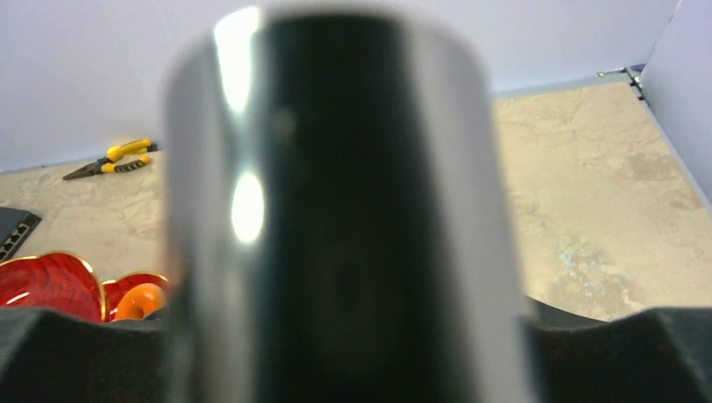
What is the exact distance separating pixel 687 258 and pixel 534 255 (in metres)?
0.143

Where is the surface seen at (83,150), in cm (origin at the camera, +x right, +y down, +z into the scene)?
(-51.0, -10.4, 65.8)

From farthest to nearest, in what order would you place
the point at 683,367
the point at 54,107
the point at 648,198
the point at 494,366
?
the point at 54,107, the point at 648,198, the point at 494,366, the point at 683,367

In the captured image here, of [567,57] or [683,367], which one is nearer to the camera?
[683,367]

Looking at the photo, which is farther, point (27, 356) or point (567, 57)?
point (567, 57)

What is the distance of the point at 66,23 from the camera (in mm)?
474

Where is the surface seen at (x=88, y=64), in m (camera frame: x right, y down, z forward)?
(-0.397, -0.207, 0.521)

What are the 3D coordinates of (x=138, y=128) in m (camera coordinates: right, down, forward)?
(-0.383, -0.135, 0.615)

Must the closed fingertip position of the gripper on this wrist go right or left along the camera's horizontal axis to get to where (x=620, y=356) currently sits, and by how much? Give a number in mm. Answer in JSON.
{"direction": "right", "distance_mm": 30}

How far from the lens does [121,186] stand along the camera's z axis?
586 mm

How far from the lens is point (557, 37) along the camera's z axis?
0.488 m

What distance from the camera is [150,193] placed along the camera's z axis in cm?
56.3

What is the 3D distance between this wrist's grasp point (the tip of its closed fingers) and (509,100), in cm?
46.2

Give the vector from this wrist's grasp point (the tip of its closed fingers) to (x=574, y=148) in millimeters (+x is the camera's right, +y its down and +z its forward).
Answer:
(270, -90, 308)

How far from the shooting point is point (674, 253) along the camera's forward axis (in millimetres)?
367

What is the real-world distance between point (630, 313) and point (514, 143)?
0.237 metres

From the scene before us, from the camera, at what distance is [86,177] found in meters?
0.615

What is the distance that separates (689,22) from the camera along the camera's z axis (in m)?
0.439

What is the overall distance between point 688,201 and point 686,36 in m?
0.214

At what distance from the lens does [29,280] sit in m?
0.334

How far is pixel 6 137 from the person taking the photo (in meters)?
0.632

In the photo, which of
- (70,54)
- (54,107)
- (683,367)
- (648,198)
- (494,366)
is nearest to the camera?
(683,367)

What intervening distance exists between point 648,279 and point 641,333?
41.6 centimetres

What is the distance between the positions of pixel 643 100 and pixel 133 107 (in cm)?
76.4

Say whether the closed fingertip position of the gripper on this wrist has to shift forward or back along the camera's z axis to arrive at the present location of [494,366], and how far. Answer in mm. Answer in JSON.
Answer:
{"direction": "back", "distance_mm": 80}

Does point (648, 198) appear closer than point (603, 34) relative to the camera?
Yes

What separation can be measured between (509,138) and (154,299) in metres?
0.480
